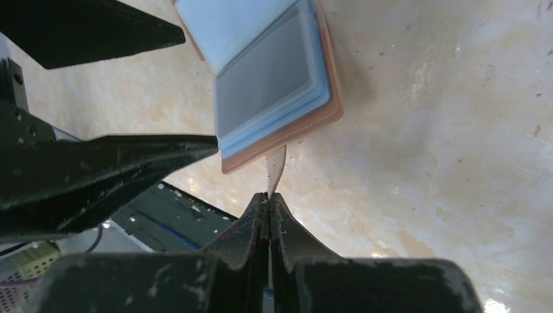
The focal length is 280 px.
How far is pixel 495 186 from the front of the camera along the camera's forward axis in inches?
5.66

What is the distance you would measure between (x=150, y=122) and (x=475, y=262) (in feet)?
1.030

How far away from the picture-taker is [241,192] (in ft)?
0.853

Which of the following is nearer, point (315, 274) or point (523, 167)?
point (315, 274)

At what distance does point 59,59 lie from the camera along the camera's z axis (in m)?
0.147

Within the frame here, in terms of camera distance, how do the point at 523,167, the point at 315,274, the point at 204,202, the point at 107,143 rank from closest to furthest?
1. the point at 315,274
2. the point at 107,143
3. the point at 523,167
4. the point at 204,202

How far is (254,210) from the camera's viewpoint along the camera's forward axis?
0.112 meters

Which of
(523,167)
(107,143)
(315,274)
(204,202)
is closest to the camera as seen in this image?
(315,274)

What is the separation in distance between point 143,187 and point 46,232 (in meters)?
0.044

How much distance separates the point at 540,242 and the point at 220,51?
8.70 inches

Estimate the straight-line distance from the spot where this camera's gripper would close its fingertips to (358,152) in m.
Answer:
0.070

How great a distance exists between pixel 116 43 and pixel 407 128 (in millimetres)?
167

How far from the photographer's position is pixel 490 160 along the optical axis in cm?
14.2

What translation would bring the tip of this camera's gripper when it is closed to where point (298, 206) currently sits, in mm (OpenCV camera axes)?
(22, 18, 76)

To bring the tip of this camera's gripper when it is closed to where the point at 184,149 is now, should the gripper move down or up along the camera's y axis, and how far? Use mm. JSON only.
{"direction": "up", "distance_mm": 25}

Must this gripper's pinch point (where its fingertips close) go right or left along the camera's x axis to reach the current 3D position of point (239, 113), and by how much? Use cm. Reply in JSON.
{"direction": "left", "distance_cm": 2.1}

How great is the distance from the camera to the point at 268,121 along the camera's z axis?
0.169 metres

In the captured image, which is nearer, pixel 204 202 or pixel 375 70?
pixel 375 70

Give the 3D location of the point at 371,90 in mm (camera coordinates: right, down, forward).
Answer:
(56, -40, 166)

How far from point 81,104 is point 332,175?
1.295 ft

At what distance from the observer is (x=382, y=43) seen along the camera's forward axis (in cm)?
15.5

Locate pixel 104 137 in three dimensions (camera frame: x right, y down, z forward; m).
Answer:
(-0.066, -0.008, 0.108)

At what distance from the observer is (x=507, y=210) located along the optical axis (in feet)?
0.473

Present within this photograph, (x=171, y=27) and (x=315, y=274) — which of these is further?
(x=171, y=27)

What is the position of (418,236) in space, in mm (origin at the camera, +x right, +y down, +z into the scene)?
(89, 49, 175)

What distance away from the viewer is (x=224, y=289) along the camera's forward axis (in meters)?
0.038

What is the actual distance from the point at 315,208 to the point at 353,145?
60 millimetres
